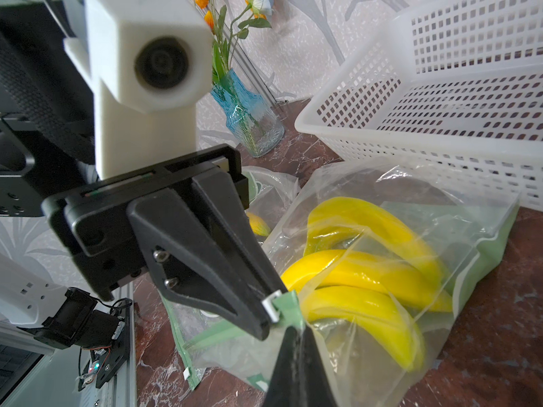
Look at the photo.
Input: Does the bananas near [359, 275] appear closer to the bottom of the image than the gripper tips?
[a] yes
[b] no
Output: b
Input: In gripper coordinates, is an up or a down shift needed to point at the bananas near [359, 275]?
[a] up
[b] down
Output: b
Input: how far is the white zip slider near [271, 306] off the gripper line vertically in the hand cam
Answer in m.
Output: up by 0.008 m
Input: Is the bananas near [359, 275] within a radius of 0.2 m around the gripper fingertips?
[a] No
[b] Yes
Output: b
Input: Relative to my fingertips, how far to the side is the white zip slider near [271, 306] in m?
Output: left by 0.011 m
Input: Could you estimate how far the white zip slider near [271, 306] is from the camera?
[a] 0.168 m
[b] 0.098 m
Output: b
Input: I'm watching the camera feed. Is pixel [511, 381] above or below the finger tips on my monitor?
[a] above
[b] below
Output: b
